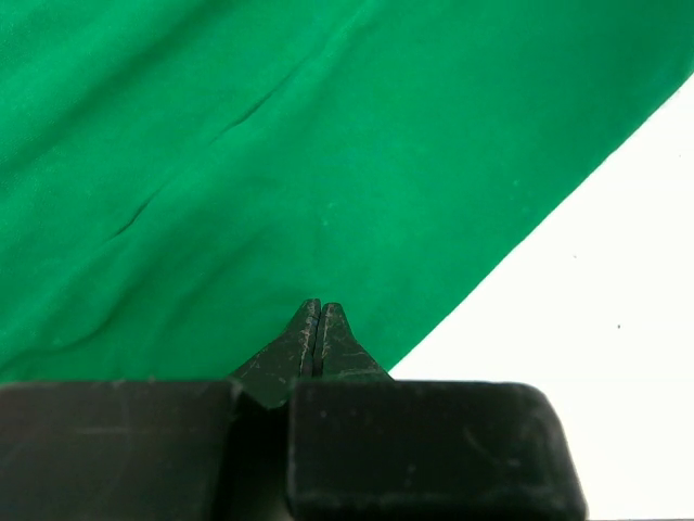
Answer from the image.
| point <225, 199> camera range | 16.4 cm |
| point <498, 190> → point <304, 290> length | 9.3 cm |
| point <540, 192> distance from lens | 18.6 cm |
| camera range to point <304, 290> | 17.5 cm |
